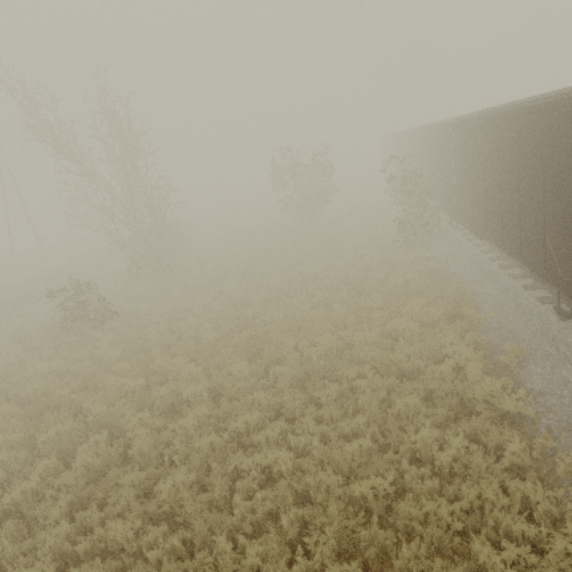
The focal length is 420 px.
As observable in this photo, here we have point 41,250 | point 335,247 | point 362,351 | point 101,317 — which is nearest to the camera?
point 362,351

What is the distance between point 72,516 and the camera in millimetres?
7765

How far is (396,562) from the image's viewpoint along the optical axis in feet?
18.0

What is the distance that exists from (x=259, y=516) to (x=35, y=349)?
12602mm

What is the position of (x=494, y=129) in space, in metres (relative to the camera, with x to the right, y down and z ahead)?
(5.46, -4.11, 10.73)

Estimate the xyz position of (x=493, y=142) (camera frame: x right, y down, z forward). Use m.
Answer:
(5.55, -3.85, 10.98)

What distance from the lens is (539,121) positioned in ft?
26.6

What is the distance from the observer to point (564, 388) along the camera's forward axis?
7471mm

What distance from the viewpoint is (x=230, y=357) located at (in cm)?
1216

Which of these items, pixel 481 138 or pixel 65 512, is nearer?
pixel 65 512

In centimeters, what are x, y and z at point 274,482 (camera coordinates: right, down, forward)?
(-19, 341, 754)

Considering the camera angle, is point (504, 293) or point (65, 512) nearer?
point (65, 512)

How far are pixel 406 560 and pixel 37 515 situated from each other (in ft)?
20.3

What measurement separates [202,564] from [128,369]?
23.9ft

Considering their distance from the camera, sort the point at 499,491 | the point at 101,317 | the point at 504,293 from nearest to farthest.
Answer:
the point at 499,491
the point at 504,293
the point at 101,317

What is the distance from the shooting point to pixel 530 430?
279 inches

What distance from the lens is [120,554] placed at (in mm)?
6788

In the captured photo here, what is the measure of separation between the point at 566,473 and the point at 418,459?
2201 mm

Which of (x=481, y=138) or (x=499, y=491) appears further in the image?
(x=481, y=138)

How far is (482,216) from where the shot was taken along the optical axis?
12952mm

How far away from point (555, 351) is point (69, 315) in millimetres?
15402
